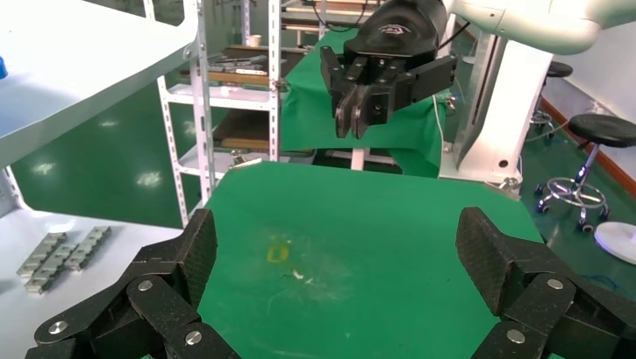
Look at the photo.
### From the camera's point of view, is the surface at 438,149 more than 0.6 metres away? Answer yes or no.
Yes.

